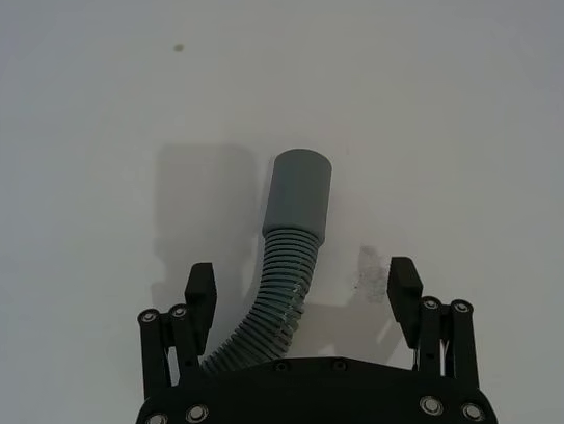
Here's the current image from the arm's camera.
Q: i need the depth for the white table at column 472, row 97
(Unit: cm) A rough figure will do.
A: 22
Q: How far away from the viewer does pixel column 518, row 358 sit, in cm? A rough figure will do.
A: 17
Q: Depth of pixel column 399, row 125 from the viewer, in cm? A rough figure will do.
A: 21
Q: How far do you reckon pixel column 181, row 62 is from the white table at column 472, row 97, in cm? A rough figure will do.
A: 16
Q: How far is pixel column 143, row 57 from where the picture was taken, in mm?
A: 223
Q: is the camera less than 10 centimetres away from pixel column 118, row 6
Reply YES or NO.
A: NO
